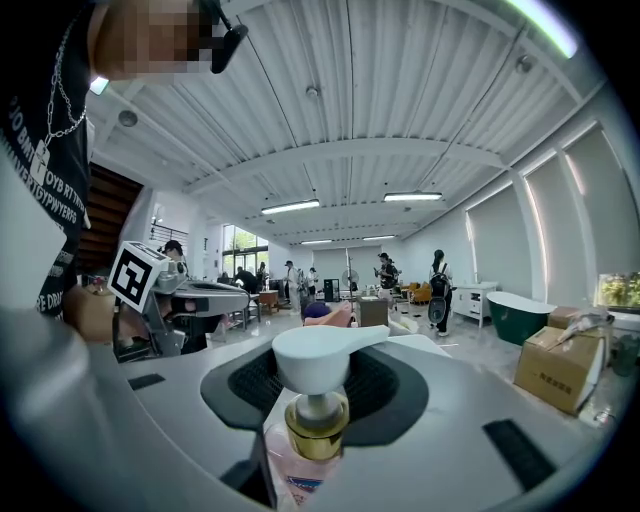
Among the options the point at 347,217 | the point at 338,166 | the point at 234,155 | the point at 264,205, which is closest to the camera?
the point at 234,155

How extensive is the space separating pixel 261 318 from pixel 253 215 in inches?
114.85

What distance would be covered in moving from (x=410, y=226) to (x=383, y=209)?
79.69 inches

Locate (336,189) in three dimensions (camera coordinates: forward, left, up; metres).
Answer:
(2.821, -0.366, 1.394)

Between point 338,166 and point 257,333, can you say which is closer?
point 338,166

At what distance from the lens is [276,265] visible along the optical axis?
5319 millimetres

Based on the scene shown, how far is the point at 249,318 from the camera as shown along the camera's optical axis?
3646 millimetres

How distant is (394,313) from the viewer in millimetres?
3692

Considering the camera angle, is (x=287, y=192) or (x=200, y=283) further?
(x=287, y=192)

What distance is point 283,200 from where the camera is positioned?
3.129m

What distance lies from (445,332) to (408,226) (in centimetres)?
366.3

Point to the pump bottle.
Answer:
(318, 359)

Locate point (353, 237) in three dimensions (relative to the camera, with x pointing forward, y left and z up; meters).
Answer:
(4.974, -1.198, 0.738)

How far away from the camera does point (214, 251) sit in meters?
5.678

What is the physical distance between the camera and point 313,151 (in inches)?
66.02

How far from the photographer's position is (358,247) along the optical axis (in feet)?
17.530

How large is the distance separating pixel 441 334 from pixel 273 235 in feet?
17.381

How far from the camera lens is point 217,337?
2497 millimetres
